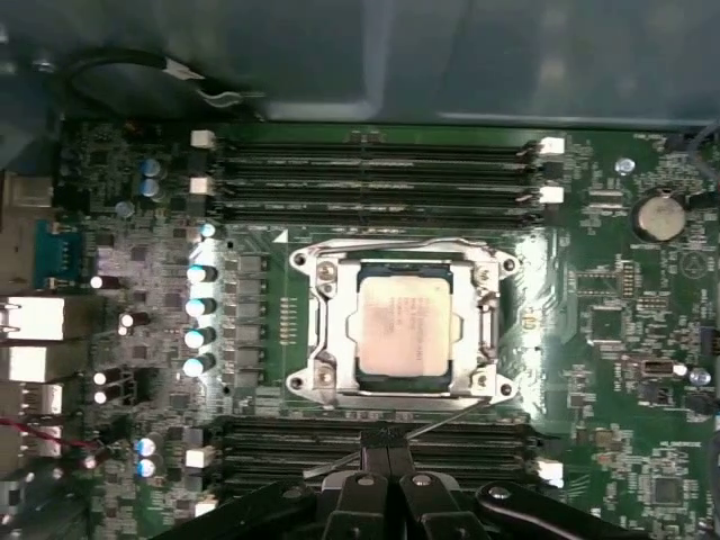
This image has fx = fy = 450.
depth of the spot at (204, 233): 19 cm.
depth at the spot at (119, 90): 17 cm.
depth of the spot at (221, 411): 20 cm.
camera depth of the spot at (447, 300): 19 cm.
